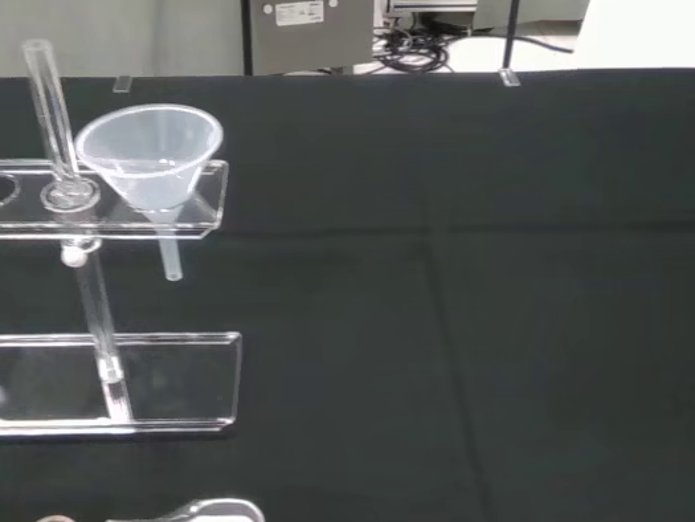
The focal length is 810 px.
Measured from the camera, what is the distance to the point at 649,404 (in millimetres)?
638

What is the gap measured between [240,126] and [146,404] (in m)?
0.420

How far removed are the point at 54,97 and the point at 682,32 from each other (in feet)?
4.031

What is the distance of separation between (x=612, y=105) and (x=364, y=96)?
0.301m

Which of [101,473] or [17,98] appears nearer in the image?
[101,473]

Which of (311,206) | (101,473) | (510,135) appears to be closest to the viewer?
(101,473)

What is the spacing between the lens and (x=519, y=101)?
3.283ft

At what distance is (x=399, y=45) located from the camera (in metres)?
2.392

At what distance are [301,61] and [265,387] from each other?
149.2 cm

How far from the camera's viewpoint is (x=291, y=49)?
1975 millimetres

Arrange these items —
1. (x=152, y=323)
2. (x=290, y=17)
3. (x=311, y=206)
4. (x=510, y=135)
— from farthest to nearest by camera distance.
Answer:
(x=290, y=17) → (x=510, y=135) → (x=311, y=206) → (x=152, y=323)

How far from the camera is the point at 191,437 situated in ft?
1.958

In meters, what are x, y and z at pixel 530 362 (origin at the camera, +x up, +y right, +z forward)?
(-0.083, 0.149, 0.668)

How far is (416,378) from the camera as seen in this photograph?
2.131 feet

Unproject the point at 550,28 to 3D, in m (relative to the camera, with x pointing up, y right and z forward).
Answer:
(0.694, 0.603, 2.440)

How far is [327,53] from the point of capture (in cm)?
202.2

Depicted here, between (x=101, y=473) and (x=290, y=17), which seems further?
(x=290, y=17)

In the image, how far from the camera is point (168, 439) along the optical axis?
0.595m

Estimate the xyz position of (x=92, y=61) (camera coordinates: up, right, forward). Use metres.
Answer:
(0.386, -0.493, 1.559)

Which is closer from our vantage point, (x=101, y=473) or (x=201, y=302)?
(x=101, y=473)

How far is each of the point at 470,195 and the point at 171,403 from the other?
15.37 inches

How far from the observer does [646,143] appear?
3.061ft

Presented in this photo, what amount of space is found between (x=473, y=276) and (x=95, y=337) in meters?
0.341
